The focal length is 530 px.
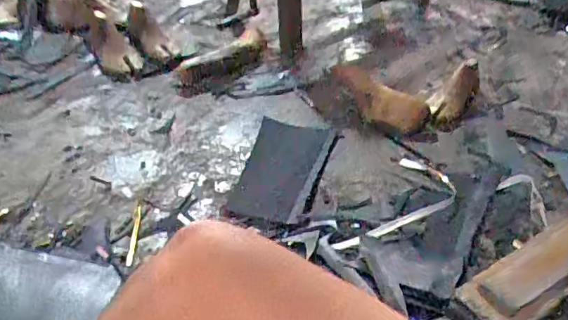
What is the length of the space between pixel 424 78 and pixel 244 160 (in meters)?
0.472

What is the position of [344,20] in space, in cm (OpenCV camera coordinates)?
(18.1, -42.1, 160.5)

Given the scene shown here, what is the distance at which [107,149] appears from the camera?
0.916 metres

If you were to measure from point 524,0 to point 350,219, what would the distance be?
1.290 meters

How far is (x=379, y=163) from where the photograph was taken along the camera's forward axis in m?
0.931

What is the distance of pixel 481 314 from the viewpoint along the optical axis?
2.109ft

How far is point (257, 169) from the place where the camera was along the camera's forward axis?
953 mm

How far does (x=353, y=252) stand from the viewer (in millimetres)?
777

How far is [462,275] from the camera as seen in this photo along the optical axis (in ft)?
2.438

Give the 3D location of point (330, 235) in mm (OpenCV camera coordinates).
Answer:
(71, 114, 801)

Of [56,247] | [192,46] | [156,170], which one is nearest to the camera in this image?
[56,247]

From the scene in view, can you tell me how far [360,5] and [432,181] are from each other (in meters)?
0.975

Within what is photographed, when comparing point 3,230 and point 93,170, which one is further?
point 93,170

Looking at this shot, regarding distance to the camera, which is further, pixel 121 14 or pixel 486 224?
pixel 121 14

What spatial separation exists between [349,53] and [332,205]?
2.220 ft

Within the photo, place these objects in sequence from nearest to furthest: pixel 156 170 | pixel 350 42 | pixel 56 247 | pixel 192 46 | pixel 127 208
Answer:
pixel 56 247 → pixel 127 208 → pixel 156 170 → pixel 192 46 → pixel 350 42

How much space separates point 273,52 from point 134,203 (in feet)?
1.971

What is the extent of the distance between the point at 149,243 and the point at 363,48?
0.895m

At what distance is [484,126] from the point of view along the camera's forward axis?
1.013 meters

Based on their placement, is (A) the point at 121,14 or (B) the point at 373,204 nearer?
(B) the point at 373,204

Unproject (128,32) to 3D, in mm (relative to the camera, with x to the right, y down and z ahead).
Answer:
(-343, -280, 1175)

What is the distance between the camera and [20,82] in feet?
3.505

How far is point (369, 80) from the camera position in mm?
1122
